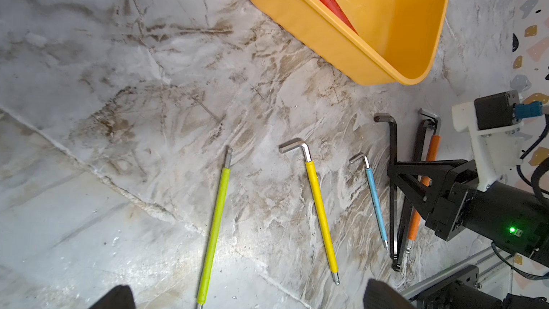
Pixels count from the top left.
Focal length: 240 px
If the jaws kept going straight ahead, would they pass within 27mm of the yellow-sleeved hex key at (295, 143)?

No.

Please estimate how far the yellow-sleeved hex key at (295, 143) lies ahead of the gripper tips along its pointing axis. (Unit: millimeters) No need to be exact.

About 183mm.

